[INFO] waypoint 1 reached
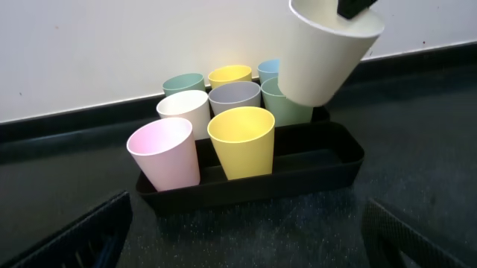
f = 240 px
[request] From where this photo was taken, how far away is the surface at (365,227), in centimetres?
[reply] ~9.5 centimetres
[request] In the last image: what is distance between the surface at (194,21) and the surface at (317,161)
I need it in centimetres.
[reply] ~34.0 centimetres
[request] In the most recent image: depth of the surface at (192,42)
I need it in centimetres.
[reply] ~47.7 centimetres
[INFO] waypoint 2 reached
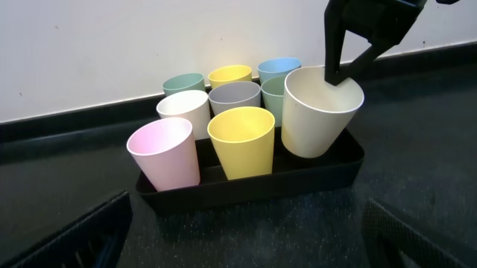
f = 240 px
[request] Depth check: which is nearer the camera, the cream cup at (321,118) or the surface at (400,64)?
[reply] The cream cup at (321,118)
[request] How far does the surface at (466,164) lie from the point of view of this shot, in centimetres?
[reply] ~28.9 centimetres
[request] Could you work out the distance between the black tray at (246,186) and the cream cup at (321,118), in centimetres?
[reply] ~11.0 centimetres
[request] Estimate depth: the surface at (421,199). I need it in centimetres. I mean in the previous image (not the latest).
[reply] ~25.8 centimetres
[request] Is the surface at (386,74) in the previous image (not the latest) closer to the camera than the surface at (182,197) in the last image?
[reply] No
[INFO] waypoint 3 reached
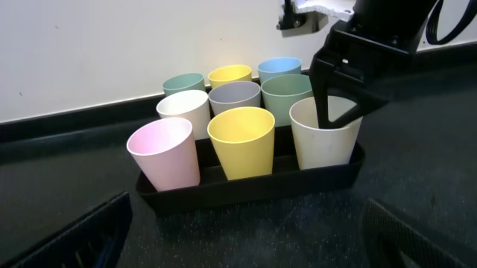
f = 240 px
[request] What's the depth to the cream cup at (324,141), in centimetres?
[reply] ~25.2 centimetres
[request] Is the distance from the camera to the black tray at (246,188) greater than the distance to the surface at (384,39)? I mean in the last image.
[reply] Yes
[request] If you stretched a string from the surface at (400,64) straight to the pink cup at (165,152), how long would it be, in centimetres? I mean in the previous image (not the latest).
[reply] ~52.3 centimetres
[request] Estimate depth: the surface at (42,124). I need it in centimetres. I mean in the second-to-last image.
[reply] ~53.1 centimetres
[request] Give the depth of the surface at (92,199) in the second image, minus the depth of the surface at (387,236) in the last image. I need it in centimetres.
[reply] 26.2 centimetres
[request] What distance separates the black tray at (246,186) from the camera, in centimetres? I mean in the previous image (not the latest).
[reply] ~27.3 centimetres
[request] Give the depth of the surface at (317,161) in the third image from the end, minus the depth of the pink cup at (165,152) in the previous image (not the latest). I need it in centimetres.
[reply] 7.4 centimetres
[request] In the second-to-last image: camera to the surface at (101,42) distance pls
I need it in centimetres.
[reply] ~46.8 centimetres
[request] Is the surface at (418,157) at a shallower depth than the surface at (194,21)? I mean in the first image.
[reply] Yes
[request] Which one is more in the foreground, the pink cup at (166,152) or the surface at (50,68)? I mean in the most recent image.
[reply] The pink cup at (166,152)
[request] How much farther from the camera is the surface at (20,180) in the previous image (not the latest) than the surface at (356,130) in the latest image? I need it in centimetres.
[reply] 16.5 centimetres
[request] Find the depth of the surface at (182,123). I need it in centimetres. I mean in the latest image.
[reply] ~30.8 centimetres
